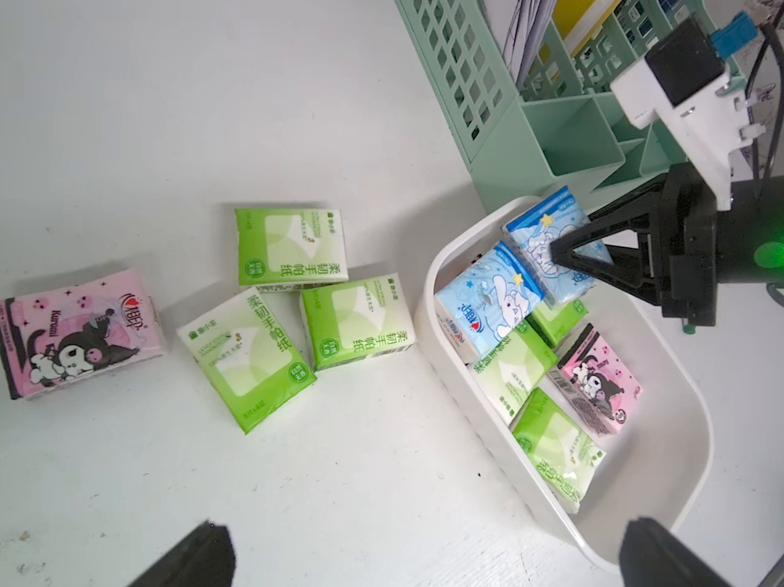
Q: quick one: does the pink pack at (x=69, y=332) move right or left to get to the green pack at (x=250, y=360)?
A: Right
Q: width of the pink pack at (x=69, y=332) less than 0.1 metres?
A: Yes
